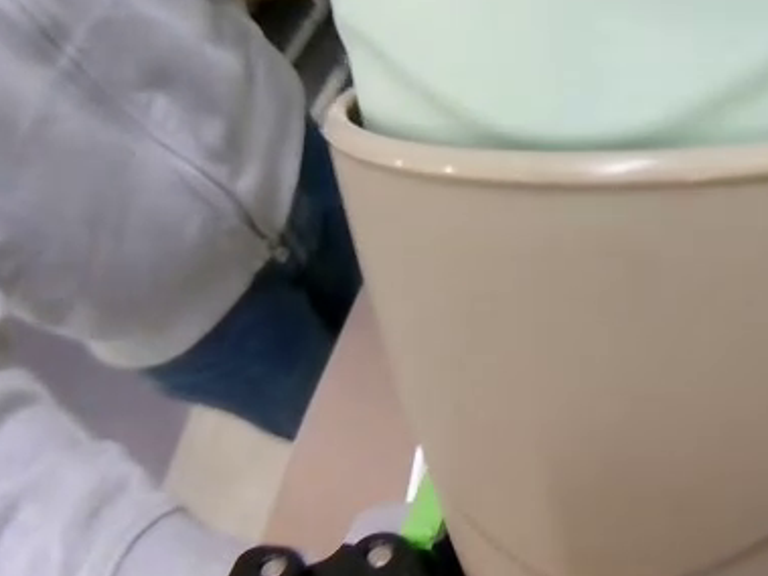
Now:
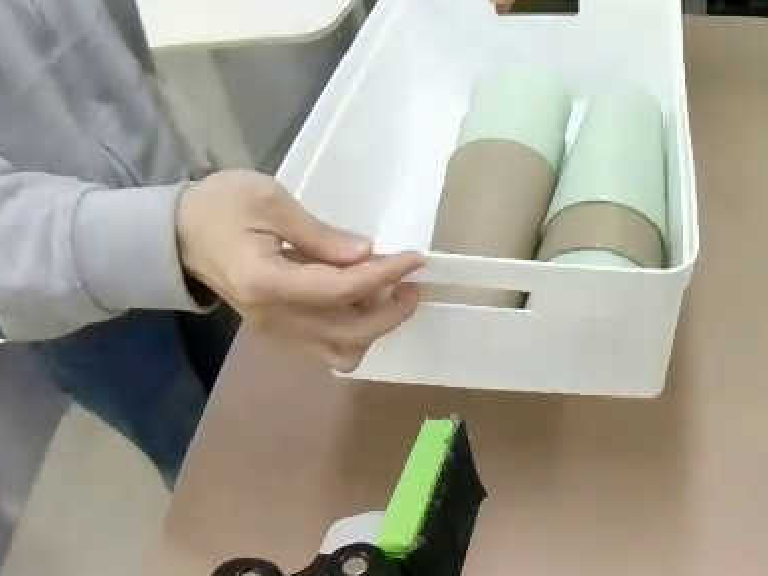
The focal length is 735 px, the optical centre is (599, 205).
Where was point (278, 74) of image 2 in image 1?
out of view
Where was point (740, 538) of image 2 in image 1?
out of view
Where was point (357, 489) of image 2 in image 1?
out of view
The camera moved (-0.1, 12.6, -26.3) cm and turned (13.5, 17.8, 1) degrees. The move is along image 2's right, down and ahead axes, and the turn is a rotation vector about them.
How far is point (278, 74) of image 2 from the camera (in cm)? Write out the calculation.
Match in image 1: out of view, so can't triangulate
Depth ≈ 232.2 cm
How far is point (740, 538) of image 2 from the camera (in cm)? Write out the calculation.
Match in image 1: out of view, so can't triangulate
Depth ≈ 49.9 cm
